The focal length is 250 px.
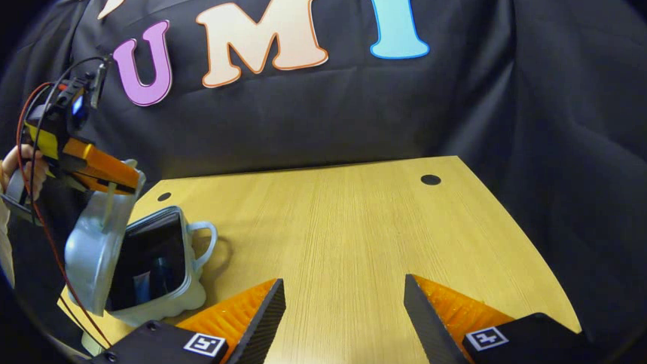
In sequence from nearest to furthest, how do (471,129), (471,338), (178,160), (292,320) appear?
(471,338)
(292,320)
(471,129)
(178,160)

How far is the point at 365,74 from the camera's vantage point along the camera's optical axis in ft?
1.940

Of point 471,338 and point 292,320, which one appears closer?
point 471,338

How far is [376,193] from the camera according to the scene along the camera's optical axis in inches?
22.84

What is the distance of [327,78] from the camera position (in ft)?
1.978

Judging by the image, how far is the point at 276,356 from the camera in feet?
0.811

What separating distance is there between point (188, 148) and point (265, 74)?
38.7 cm

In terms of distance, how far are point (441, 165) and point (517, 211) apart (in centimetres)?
41.5

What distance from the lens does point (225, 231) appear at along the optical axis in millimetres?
524

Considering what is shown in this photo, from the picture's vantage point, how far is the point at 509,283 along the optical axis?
27.2cm

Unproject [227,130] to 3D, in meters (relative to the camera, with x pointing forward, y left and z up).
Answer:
(0.694, 0.299, 0.181)

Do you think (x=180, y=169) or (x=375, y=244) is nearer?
(x=375, y=244)

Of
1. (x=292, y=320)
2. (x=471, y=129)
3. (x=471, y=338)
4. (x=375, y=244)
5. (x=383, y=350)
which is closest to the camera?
(x=471, y=338)

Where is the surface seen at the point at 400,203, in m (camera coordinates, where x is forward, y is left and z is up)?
(0.528, -0.174, -0.057)

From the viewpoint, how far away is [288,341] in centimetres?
27.4

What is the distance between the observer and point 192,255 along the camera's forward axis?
1.316ft

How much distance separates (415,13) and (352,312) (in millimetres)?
818

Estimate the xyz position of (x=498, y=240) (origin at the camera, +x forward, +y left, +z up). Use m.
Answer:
(0.361, -0.334, -0.130)

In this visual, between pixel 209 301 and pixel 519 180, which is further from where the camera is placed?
pixel 519 180

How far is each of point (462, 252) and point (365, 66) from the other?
0.563 metres

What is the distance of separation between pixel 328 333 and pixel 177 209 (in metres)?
0.463

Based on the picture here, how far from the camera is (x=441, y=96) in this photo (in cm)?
61.0

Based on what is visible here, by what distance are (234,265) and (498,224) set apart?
0.545m
